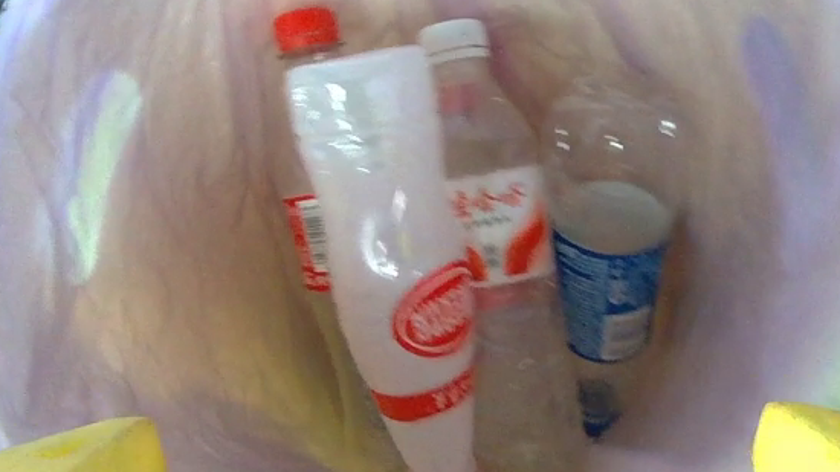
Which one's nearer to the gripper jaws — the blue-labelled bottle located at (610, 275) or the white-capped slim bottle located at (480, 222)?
white-capped slim bottle

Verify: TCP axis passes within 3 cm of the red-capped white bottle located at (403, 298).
No.

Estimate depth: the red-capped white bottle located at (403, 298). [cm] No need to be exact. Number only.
22

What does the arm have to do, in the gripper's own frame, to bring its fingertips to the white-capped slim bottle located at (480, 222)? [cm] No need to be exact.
right 1, then down 4, then forward 16

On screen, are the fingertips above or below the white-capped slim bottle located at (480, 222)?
Below.

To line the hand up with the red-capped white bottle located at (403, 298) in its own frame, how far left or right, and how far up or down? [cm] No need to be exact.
left 2, then down 5

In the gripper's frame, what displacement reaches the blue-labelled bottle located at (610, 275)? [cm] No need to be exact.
right 7, then down 7, then forward 16

